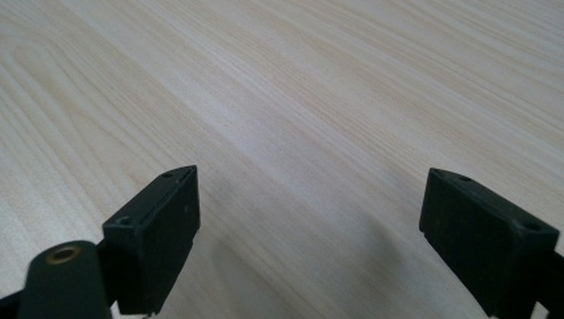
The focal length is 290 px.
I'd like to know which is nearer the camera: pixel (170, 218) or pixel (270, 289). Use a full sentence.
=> When pixel (170, 218) and pixel (270, 289) are compared by distance to the camera, the closer is pixel (170, 218).
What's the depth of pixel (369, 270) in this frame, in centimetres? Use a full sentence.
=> From the viewpoint of this photo, pixel (369, 270) is 10.9 cm away.
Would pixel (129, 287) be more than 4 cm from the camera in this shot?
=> yes
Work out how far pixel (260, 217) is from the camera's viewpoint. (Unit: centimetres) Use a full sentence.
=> Judging by eye, pixel (260, 217) is 11.7 cm from the camera.
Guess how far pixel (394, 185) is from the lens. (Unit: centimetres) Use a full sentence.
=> Measured from the camera, pixel (394, 185) is 12.6 cm away.
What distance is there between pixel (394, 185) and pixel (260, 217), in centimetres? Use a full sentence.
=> A string stretched from pixel (394, 185) to pixel (260, 217) would measure 6.0 cm.
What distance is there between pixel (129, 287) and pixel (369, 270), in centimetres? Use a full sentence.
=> A straight line from pixel (129, 287) to pixel (369, 270) would be 8.3 cm long.
